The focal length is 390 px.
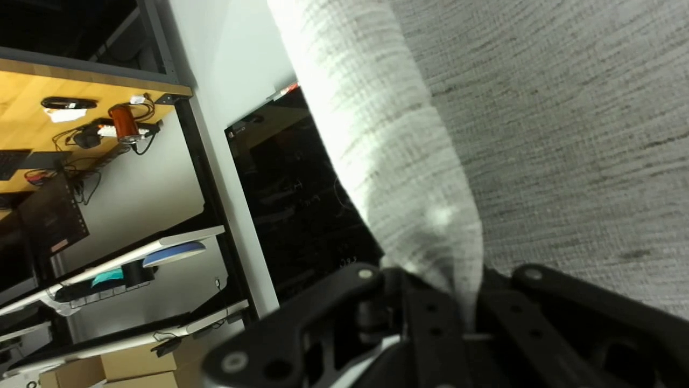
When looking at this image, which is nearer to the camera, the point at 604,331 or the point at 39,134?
the point at 604,331

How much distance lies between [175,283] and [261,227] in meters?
0.638

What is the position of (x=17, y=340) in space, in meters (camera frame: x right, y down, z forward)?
(-2.425, 1.073, 2.921)

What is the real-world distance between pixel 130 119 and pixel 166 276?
811 millimetres

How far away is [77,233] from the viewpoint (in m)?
1.857

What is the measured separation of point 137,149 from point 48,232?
0.605m

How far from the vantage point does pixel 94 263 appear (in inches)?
73.12

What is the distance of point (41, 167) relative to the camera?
209.2cm

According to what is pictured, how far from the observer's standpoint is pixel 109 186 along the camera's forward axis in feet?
7.758

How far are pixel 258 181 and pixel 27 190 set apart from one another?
1630 mm

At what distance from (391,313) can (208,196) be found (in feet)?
5.958

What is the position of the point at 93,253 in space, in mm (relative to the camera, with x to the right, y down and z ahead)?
(-1597, 368, 2506)

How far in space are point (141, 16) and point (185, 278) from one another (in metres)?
1.389

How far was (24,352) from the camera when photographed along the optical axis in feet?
9.445

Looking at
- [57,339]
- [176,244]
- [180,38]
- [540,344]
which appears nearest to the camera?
[540,344]

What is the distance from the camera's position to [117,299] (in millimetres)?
2354

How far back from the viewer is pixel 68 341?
8.877 feet

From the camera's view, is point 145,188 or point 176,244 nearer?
point 176,244

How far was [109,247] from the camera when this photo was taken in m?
2.402

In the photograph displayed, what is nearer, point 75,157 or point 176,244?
point 176,244

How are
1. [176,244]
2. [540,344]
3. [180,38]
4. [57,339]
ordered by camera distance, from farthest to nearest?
[57,339] → [180,38] → [176,244] → [540,344]

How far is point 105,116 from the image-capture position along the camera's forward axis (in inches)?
71.31

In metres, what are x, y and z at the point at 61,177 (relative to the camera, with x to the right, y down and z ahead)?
(-1.379, -0.085, 1.915)
